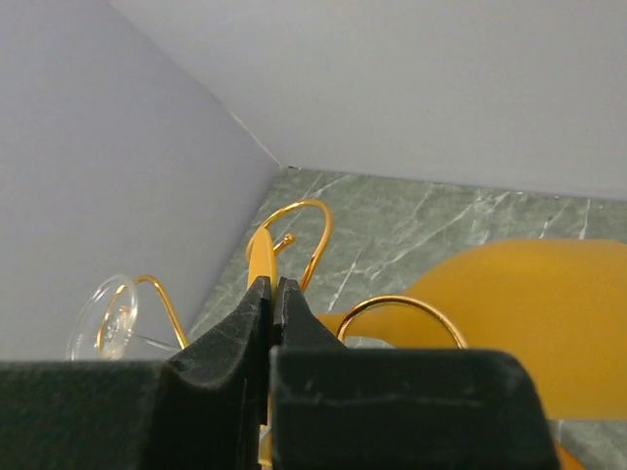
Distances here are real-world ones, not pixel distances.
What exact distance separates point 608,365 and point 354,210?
51.8cm

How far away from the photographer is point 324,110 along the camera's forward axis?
1.948 ft

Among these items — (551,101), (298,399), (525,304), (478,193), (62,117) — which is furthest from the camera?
(62,117)

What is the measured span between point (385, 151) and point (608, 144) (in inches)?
10.79

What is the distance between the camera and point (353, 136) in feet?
2.03

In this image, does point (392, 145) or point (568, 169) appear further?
point (392, 145)

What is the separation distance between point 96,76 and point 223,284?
0.40 meters

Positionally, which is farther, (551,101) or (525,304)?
(551,101)

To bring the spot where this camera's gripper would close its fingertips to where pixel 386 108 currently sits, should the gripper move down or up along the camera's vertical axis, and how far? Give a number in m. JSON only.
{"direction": "up", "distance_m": 0.171}

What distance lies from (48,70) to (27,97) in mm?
47

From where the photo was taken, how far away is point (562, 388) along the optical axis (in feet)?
0.52

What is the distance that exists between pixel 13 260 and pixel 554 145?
2.293 feet

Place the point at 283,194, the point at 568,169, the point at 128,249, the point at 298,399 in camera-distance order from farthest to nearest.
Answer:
the point at 283,194 → the point at 128,249 → the point at 568,169 → the point at 298,399

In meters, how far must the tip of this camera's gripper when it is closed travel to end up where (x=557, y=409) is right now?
0.12

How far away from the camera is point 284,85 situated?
593 mm

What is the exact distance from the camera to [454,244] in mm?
532

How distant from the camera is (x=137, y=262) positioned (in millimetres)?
710

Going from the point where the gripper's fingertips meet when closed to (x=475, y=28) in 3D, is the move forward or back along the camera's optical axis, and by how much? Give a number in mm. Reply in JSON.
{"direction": "forward", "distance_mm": 198}

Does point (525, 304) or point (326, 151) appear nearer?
point (525, 304)

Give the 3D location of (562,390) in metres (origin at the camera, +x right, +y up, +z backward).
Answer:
(0.091, -0.057, -0.158)

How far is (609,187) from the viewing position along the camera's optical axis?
43.7cm

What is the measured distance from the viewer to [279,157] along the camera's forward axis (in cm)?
84.3

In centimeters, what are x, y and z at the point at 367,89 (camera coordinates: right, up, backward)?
(6.3, 17.1, -50.0)

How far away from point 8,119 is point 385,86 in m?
0.50

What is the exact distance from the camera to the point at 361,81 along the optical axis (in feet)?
1.62

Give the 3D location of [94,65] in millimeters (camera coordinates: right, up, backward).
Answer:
(-326, 253, -612)

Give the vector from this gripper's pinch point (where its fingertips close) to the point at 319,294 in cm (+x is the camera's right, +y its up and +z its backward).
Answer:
(2.1, -6.9, -47.6)
